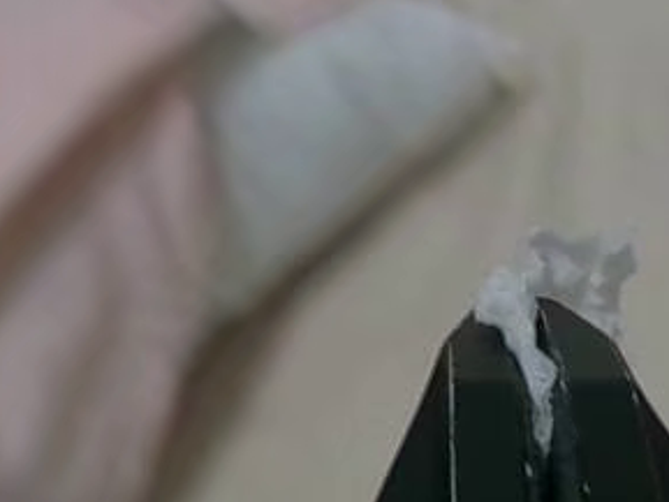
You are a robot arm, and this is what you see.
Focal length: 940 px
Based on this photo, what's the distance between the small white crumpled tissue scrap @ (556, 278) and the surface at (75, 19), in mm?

Looks like 282 millimetres.

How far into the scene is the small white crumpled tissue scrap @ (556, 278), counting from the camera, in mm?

111 millimetres or so.

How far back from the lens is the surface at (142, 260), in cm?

Depth: 36.0 centimetres.

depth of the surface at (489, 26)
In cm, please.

It's roughly 46.9 centimetres from the lens.

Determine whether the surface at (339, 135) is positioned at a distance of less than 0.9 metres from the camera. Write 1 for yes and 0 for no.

1

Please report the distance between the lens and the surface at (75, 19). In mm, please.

The depth is 350 millimetres.

